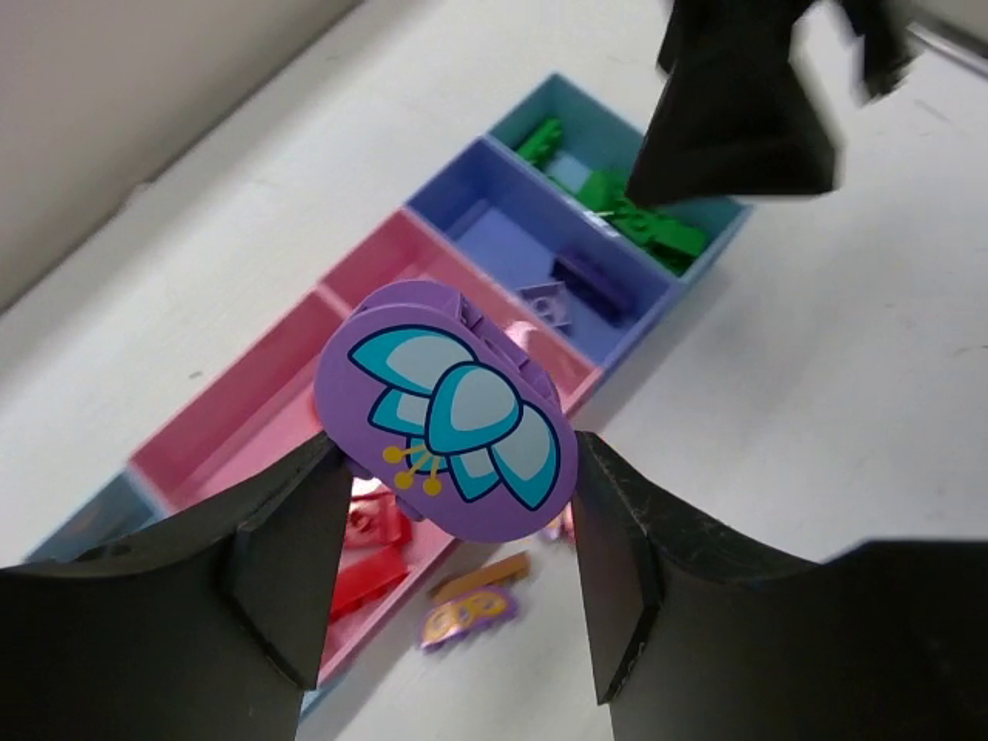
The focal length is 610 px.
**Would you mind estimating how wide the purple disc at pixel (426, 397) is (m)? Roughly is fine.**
0.04

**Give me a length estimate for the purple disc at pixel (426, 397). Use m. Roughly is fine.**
0.06

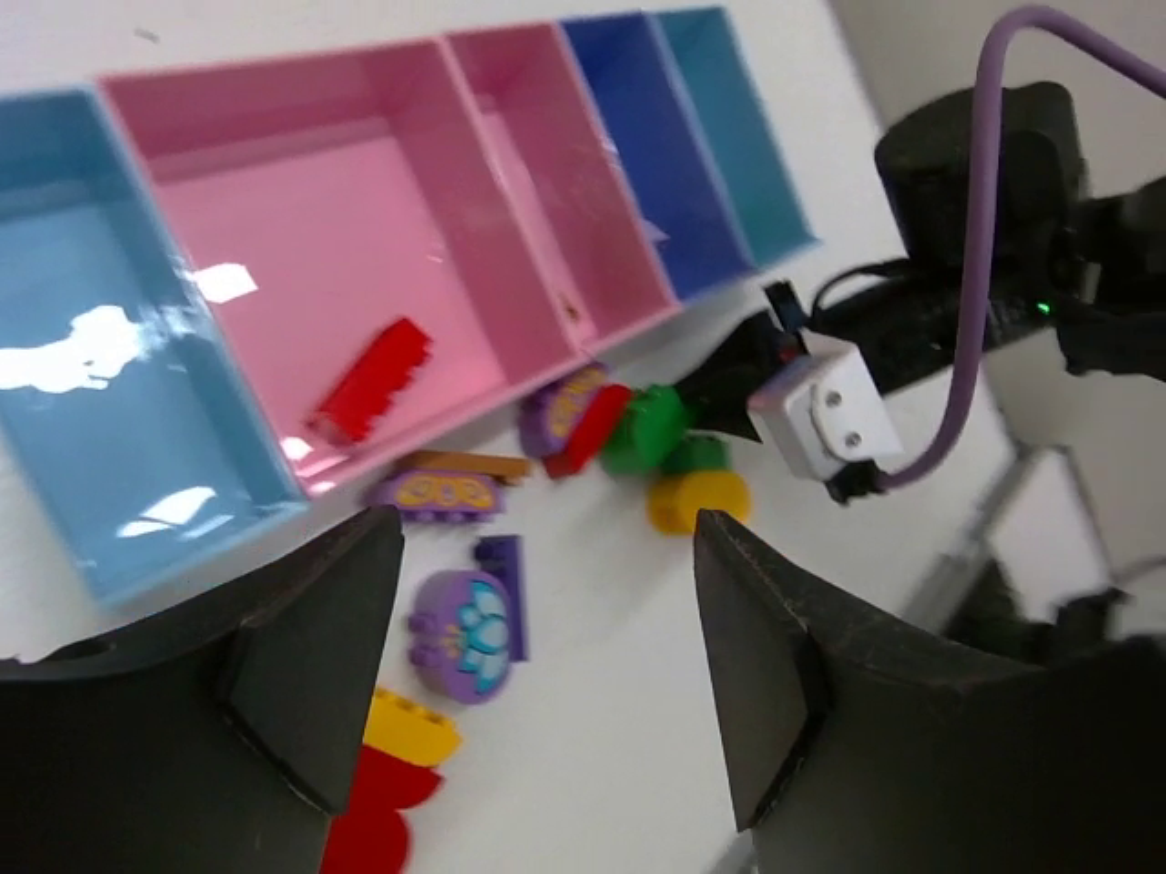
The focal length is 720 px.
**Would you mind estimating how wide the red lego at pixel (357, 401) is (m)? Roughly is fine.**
0.02

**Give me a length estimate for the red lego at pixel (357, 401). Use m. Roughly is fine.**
0.07

